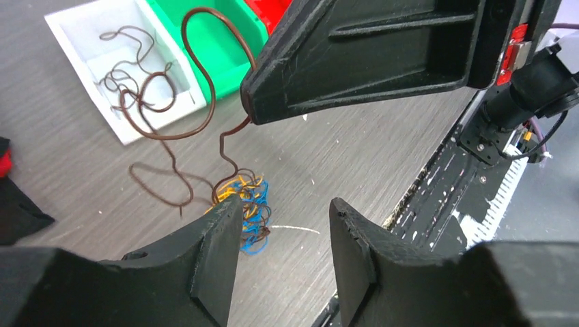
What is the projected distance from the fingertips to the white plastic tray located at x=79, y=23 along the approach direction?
approximately 30.9 centimeters
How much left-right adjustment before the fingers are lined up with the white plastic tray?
left: 27.5 centimeters
